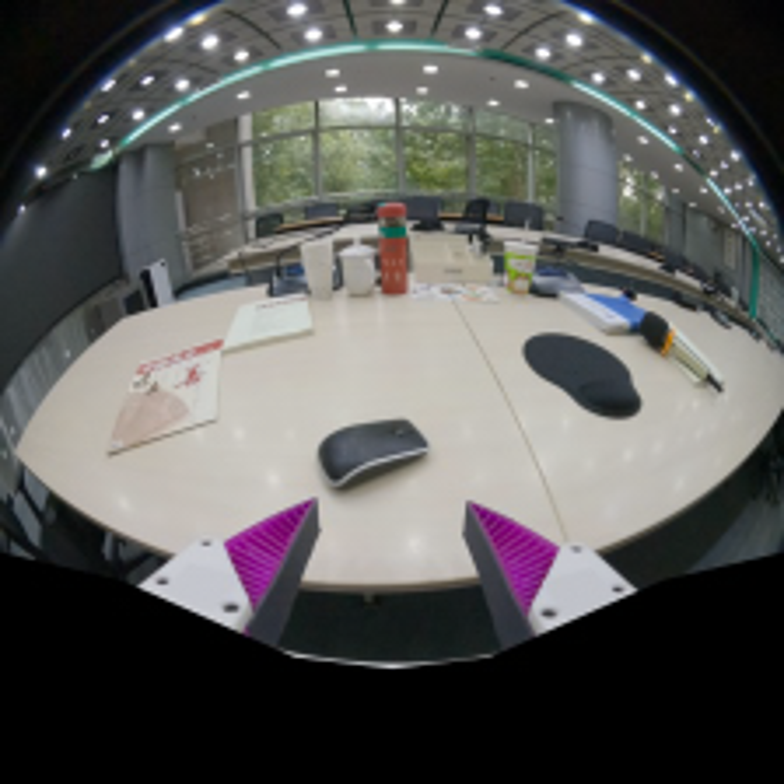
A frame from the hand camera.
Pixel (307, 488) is 0.0cm above the table.
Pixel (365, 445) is 2.6cm above the table.
